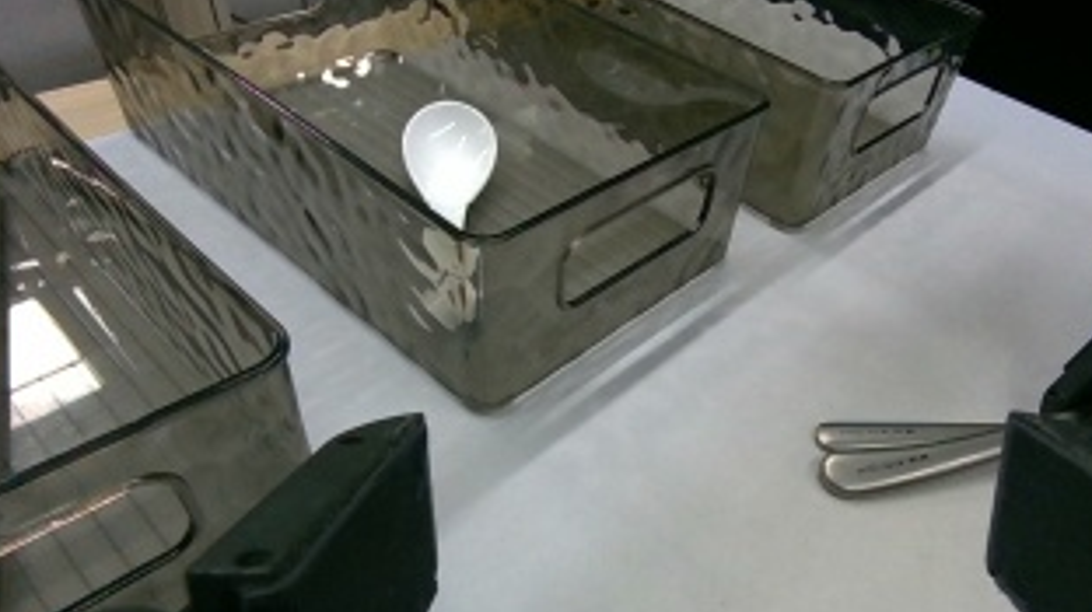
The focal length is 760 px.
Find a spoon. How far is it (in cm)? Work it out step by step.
Pixel: (449, 148)
Opposite edges: (403, 132), (485, 178)
Apparent size = √((485 - 403)² + (178 - 132)²) = 94 px
True size ≈ 4.5 cm
Depth = focal length × true size / apparent size = 760 × 4.5 / 94 = 36.4 cm
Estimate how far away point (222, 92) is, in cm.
26.9
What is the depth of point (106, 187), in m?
0.220
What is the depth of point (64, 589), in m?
0.204
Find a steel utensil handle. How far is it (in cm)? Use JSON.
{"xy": [859, 473], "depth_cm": 27.4}
